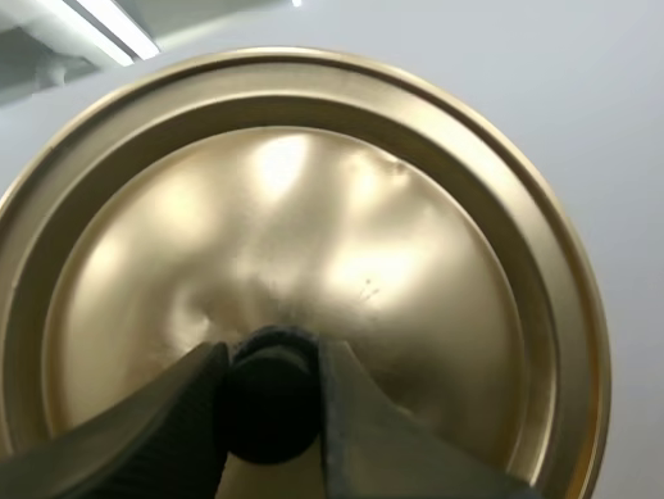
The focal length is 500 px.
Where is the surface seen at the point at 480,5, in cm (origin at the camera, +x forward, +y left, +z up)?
(47.6, -14.4, 23.7)

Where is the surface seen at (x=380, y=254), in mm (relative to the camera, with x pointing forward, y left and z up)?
(154, -15, -1)

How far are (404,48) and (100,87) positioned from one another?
0.302 metres

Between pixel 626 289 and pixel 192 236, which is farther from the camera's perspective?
pixel 626 289

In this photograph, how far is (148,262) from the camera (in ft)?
0.510

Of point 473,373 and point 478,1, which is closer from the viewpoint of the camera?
point 473,373

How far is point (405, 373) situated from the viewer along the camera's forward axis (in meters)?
0.151

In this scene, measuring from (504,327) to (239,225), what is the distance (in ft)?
0.285

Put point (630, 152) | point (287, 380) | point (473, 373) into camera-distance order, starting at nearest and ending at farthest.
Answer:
1. point (287, 380)
2. point (473, 373)
3. point (630, 152)

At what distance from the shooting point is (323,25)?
0.480m

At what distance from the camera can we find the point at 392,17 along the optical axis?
478mm

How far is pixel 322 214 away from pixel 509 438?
8.8cm

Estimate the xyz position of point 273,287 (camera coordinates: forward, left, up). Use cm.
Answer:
(15.2, 1.8, -1.2)

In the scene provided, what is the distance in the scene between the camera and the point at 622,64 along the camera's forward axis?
18.61 inches

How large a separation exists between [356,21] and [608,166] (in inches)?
11.01

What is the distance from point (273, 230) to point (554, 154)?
1.331ft

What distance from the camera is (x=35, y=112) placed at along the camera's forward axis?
1.603 ft

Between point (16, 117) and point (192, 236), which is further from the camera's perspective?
point (16, 117)

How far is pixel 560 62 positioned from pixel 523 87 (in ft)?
0.144

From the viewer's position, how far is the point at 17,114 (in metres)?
0.490

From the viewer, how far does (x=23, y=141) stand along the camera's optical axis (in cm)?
48.7

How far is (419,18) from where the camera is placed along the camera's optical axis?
47.7 cm

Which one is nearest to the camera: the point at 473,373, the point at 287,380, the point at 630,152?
the point at 287,380
